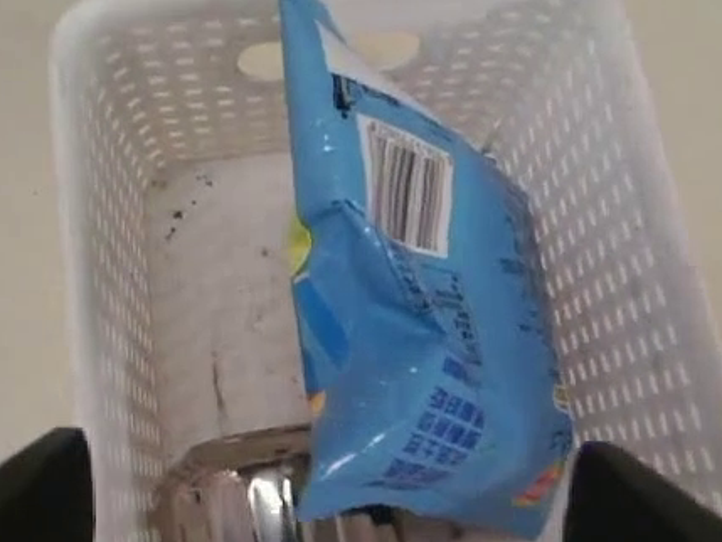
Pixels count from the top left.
> camera to the spot at pixel (677,17) distance pls
[a] 8 cm [b] 33 cm [c] 16 cm [d] 4 cm
b
> For this image, determine the depth of the spot at pixel (172,42).
[a] 23 cm [b] 32 cm [c] 16 cm [d] 11 cm
a
> Report the point-to-point distance between the spot at pixel (211,81) and the spot at pixel (677,17).
[a] 19 cm [b] 4 cm [c] 42 cm [d] 9 cm
a
